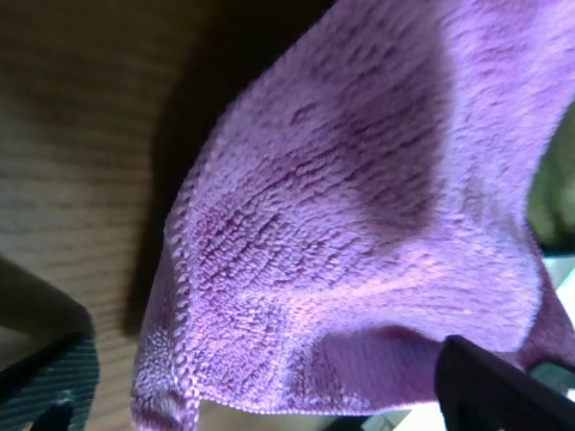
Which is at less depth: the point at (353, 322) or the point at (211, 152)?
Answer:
The point at (211, 152).
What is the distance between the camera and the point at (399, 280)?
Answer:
12.7 cm.
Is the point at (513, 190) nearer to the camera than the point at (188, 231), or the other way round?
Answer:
The point at (188, 231).
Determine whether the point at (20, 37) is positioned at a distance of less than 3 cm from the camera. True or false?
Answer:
False.
